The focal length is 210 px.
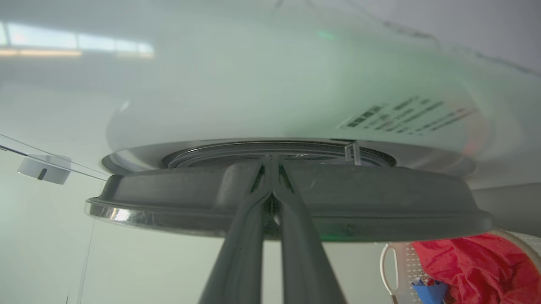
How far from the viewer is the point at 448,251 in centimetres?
42.0

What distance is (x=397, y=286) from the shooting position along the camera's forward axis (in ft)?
1.602

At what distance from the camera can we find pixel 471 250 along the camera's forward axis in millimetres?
370

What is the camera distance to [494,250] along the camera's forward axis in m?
0.347

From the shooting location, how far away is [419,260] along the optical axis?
0.505 meters

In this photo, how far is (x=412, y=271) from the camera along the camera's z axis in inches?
19.62
